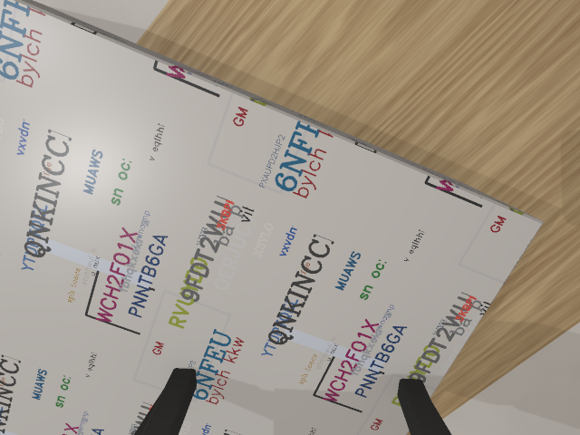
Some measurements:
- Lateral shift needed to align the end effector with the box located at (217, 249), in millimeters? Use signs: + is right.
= -27
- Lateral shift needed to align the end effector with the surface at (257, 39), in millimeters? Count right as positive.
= -18
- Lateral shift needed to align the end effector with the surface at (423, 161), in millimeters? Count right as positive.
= 59
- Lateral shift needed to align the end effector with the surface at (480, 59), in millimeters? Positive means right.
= 80
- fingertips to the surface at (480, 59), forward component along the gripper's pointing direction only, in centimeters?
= 6
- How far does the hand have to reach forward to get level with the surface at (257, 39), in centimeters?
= 6
